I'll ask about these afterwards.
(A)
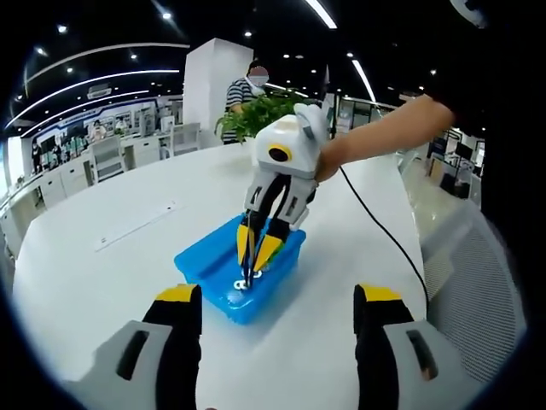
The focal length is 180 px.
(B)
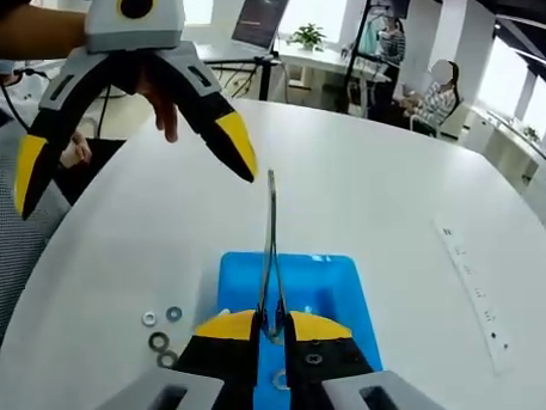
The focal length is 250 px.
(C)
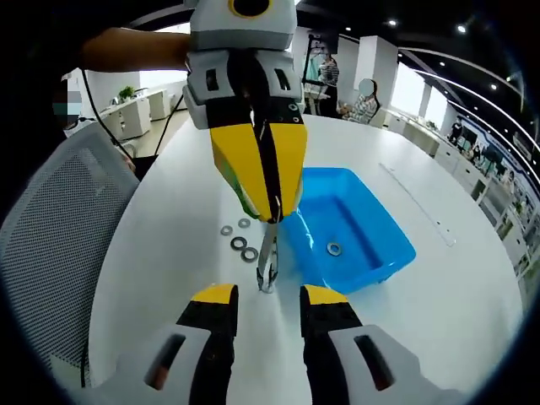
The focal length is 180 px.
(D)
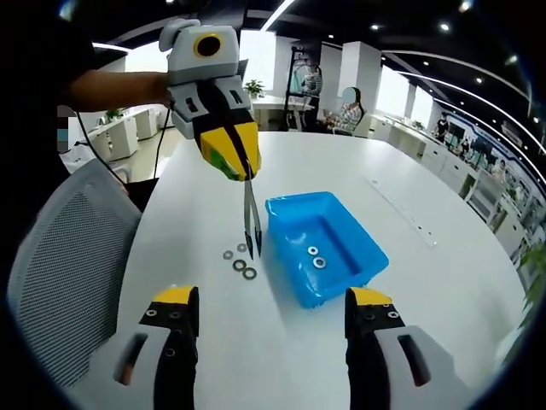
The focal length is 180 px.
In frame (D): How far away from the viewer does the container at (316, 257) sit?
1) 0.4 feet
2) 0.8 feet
2)
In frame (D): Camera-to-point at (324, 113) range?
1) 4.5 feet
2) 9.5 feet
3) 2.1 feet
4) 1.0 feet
2)
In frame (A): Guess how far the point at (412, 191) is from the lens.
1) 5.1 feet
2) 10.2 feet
2)
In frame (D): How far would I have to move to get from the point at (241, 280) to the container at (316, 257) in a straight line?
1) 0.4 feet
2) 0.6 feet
1)
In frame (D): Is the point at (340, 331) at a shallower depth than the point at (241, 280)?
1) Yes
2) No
1)
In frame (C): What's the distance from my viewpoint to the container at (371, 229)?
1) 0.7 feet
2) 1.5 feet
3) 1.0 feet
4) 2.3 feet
1)
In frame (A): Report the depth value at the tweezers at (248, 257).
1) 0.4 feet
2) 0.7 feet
2)
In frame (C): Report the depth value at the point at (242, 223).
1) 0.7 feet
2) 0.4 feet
1)
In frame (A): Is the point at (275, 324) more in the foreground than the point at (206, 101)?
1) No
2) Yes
2)
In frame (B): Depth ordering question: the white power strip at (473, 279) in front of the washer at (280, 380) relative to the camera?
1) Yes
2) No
2)
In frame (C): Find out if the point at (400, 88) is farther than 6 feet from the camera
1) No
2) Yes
2)
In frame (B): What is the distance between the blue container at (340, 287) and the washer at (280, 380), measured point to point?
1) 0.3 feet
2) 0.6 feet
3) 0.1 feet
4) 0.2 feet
1)
